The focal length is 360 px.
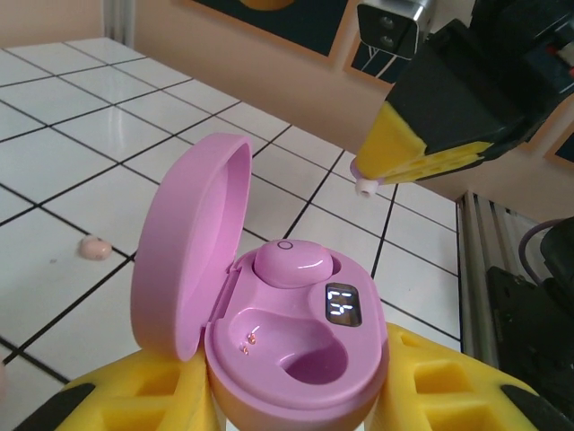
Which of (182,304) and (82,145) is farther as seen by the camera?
(82,145)

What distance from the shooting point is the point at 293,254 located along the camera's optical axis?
0.304ft

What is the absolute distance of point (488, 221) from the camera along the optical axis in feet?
1.831

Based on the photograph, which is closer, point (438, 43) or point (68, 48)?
point (438, 43)

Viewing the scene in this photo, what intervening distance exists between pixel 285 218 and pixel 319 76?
1.089ft

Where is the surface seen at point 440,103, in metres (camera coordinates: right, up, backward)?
(0.076, 0.056, -0.173)

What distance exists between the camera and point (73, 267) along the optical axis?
0.276m

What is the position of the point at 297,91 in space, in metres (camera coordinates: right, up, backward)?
(0.022, 0.229, -0.643)

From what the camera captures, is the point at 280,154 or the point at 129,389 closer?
the point at 129,389

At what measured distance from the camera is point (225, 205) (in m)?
0.100

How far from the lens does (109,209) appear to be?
0.334 metres

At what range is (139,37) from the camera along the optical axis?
2.296ft

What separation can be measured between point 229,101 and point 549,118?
50.4cm

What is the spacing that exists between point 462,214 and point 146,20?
0.681 metres

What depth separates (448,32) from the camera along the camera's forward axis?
18.1cm

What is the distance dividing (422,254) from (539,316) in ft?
0.435

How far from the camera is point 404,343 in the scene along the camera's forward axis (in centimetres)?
8.0

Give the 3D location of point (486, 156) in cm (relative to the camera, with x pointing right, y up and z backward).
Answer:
(11.4, 3.4, -20.0)

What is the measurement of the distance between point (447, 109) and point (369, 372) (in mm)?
147

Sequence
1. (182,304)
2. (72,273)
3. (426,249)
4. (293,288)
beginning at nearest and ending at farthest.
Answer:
1. (182,304)
2. (293,288)
3. (72,273)
4. (426,249)

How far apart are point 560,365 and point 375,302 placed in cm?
36.1

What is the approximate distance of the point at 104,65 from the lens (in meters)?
0.569

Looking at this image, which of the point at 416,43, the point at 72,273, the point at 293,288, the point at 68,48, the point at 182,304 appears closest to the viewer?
the point at 182,304
